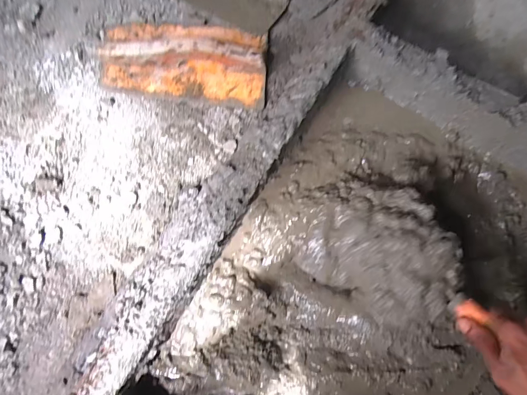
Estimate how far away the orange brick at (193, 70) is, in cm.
55.4
